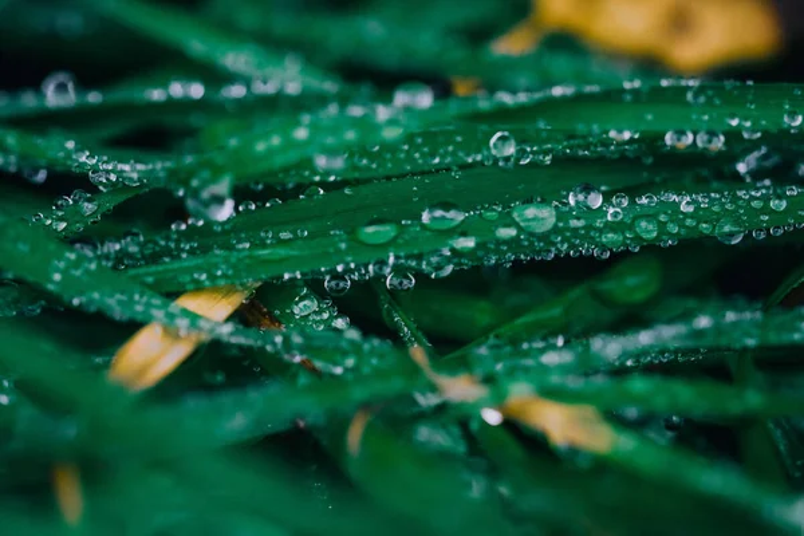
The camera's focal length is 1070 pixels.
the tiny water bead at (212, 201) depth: 0.07m
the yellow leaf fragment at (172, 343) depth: 0.07m
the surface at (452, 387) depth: 0.07m
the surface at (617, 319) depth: 0.08m
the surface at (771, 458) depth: 0.07m
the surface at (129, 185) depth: 0.08m
